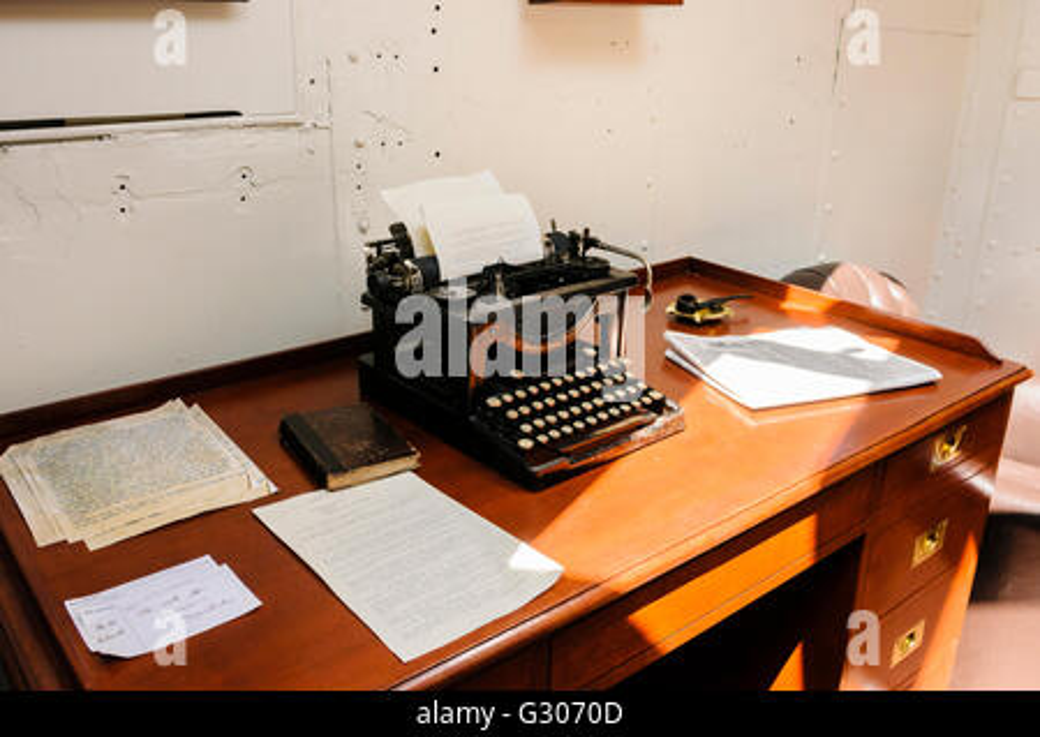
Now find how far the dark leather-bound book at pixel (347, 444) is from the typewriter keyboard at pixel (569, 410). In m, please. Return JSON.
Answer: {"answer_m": 0.24}
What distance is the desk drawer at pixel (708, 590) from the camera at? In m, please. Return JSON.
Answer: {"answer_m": 1.31}
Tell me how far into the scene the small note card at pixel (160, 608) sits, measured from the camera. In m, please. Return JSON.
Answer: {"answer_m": 1.13}
